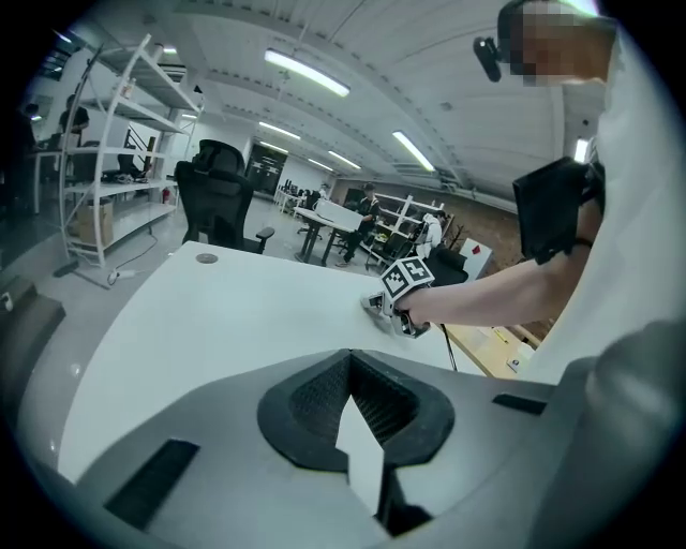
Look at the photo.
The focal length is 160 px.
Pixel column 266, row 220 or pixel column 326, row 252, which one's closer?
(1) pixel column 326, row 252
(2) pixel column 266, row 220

(1) pixel column 326, row 252

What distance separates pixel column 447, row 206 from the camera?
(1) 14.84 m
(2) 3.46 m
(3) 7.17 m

(2) 3.46 m

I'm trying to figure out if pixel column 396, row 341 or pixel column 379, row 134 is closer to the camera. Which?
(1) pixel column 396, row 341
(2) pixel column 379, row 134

(1) pixel column 396, row 341

